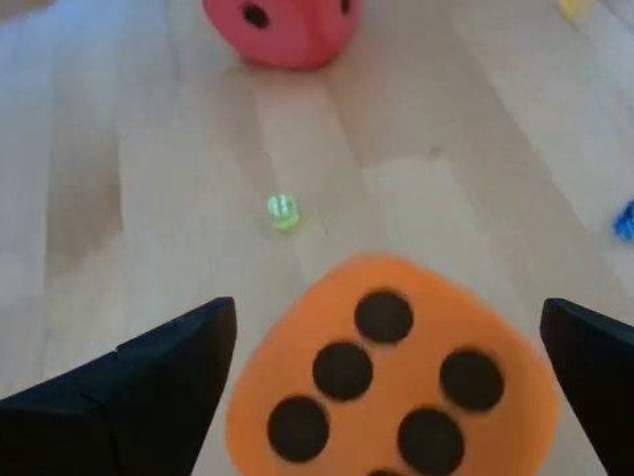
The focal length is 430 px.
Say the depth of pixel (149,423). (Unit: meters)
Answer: The camera is 0.072 meters from pixel (149,423).
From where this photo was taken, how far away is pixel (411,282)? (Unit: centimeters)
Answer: Approximately 15.3 centimeters.
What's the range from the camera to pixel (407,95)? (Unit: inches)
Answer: Close to 11.6 inches.
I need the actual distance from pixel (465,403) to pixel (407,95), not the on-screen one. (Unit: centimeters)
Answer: Looks like 22.4 centimeters.
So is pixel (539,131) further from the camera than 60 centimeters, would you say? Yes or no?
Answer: no
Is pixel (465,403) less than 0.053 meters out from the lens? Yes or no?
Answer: no
